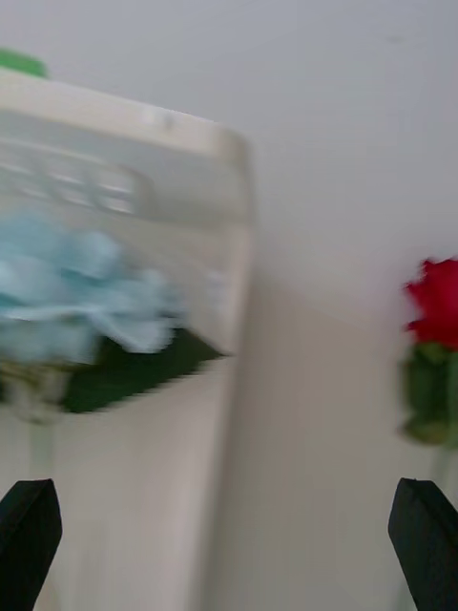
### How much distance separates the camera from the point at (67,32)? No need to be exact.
The point at (67,32) has a depth from the camera of 25 centimeters.

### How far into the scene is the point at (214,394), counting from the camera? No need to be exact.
The estimated depth of the point at (214,394) from the camera is 24 centimeters.

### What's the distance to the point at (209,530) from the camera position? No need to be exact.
The camera sees the point at (209,530) at a depth of 28 centimeters.

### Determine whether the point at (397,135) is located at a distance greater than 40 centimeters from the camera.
No

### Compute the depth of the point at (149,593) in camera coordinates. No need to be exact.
As far as I can tell, the point at (149,593) is 27 centimeters from the camera.

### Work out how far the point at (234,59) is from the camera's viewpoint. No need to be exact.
The camera is separated from the point at (234,59) by 27 centimeters.

